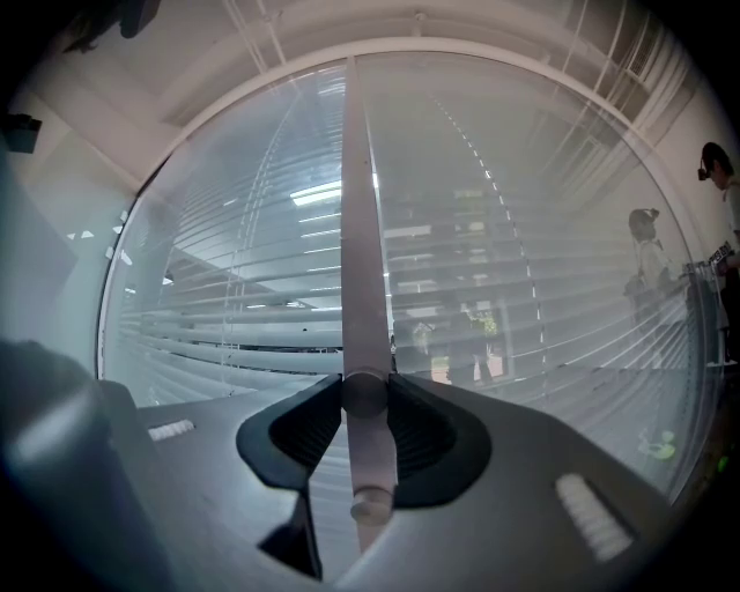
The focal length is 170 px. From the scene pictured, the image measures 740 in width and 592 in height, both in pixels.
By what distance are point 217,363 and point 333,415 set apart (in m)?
0.176

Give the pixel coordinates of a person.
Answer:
[642,254]

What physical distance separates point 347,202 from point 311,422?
0.167 metres

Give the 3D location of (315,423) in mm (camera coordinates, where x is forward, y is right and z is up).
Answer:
(73, -25, -68)

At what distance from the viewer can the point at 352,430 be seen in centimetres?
9.9

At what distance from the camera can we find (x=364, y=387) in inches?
3.94

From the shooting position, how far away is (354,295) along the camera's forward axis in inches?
4.72

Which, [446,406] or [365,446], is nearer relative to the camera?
[446,406]

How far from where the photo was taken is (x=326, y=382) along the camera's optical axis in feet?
0.295

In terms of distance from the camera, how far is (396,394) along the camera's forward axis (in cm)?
9.0

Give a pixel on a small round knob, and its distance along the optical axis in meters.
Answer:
(364, 393), 0.100 meters

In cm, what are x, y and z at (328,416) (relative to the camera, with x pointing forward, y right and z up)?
(8.7, -2.1, -7.4)

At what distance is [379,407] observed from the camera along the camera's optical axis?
0.099 metres

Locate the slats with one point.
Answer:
(231, 312)

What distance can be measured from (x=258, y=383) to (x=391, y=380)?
0.146 m

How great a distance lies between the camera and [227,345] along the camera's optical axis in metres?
0.171

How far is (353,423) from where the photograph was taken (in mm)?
100
